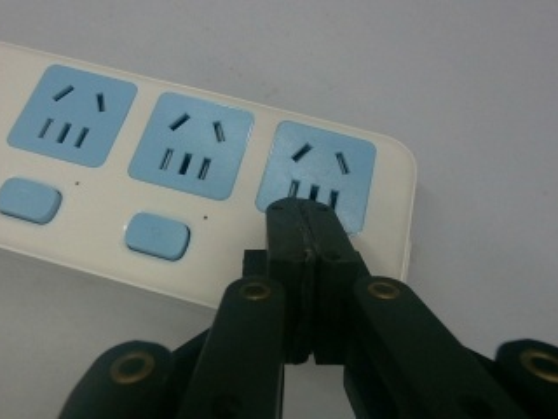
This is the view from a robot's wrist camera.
> What's the distance from my viewpoint to the end socket at x=316, y=166?
12.4 cm
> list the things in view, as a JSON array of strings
["power strip", "black gripper", "plain grey surface"]
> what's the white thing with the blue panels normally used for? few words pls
powering several plugged-in devices
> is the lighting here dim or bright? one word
dim
> Give the depth of the power strip at x=110, y=210 relative to the camera.
11.3 cm
